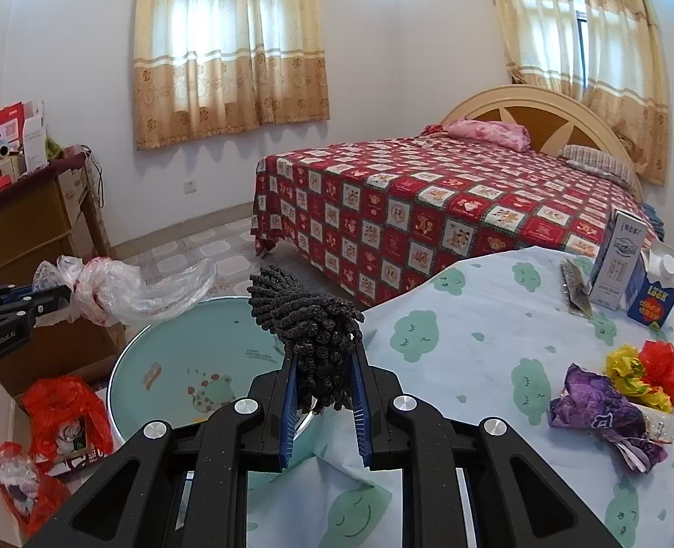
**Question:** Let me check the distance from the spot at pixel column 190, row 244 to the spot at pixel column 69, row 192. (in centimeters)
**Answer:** Somewhere around 123.5 cm.

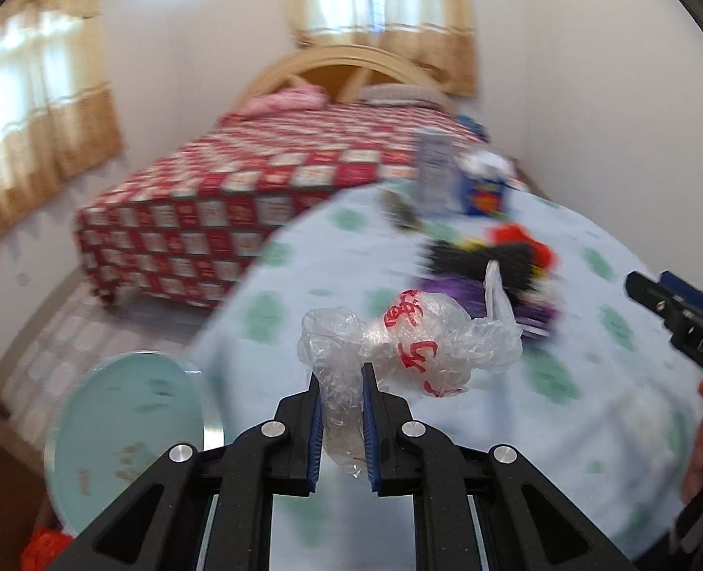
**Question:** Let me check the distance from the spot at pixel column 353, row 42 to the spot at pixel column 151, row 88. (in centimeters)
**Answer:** Somewhere around 178.4 cm.

